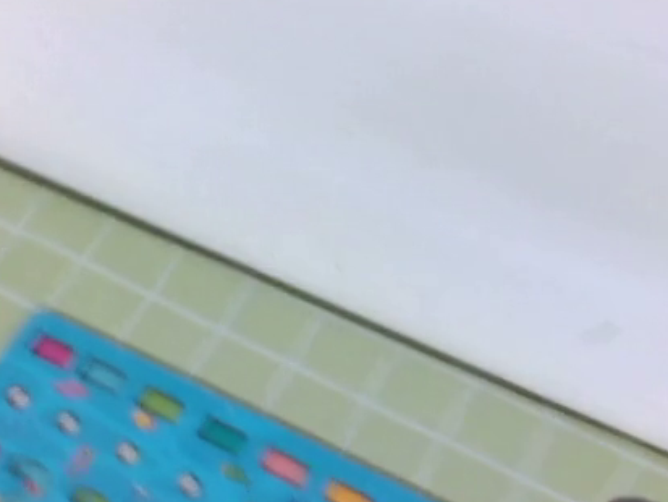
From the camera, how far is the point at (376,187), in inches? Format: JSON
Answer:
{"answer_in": 21.0}
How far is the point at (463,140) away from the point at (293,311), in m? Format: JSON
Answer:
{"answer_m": 0.171}
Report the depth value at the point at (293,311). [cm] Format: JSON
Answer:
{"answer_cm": 59.6}
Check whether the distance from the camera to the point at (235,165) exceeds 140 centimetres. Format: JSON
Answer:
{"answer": false}
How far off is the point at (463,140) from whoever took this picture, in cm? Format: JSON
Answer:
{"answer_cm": 47.9}
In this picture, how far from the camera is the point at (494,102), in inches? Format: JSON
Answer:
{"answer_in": 17.9}
